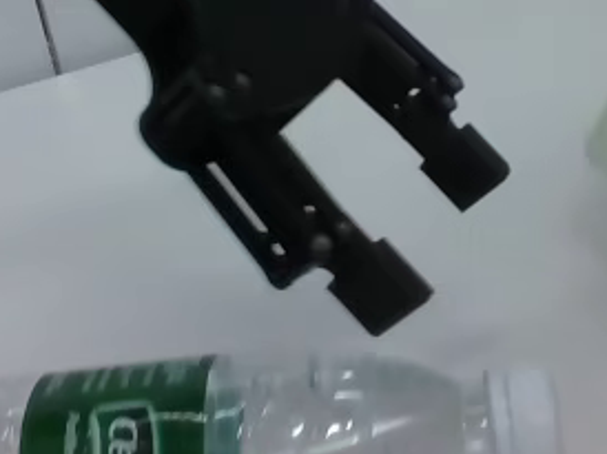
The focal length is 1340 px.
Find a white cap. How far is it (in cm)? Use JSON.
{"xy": [519, 393], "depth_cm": 40.0}
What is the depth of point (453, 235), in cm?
56.5
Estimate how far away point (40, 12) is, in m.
0.871
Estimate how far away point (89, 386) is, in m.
0.379
